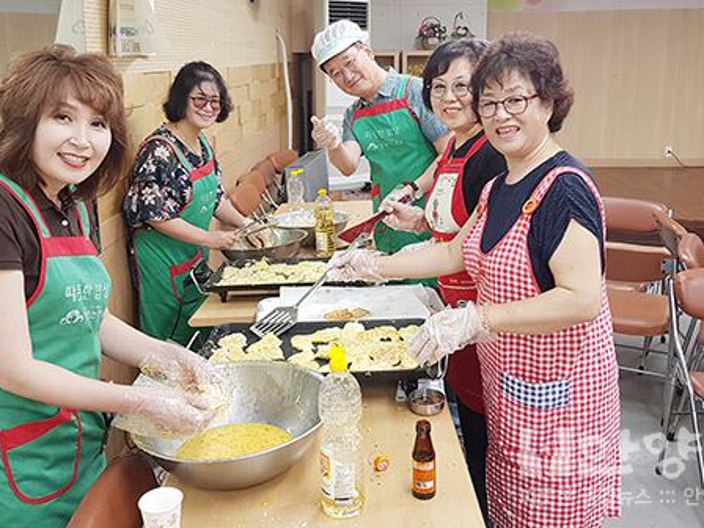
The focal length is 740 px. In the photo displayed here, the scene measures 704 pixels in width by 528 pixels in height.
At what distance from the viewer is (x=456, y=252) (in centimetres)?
203

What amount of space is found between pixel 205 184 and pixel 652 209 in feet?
7.92

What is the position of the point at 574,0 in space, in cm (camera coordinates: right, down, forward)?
(254, -300, 833)

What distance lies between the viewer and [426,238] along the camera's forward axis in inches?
112

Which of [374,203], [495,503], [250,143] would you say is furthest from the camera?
[250,143]

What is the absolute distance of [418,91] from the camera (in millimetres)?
2901

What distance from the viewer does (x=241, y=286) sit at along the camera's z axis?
99.3 inches

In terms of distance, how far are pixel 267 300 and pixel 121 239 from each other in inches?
26.5

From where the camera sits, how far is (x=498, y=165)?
204cm

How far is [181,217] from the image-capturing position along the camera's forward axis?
2.74m

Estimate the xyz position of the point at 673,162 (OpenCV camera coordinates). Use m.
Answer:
(3.89, -1.23, 8.79)

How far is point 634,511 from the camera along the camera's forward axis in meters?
2.81

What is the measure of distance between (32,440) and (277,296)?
3.91 ft

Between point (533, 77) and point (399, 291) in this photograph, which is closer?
point (533, 77)

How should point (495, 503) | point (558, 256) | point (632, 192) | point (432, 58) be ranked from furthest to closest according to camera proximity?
point (632, 192), point (432, 58), point (495, 503), point (558, 256)

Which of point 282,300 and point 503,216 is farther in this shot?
point 282,300

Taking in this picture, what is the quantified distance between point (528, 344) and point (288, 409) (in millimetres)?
562

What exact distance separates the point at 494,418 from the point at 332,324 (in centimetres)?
53

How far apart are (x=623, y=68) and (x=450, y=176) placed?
7.27 meters

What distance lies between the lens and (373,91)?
117 inches

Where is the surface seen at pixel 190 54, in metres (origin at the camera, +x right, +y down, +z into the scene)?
(-0.75, -0.98, 3.47)

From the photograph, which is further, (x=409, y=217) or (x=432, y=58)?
(x=409, y=217)

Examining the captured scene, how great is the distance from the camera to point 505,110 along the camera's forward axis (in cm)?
160
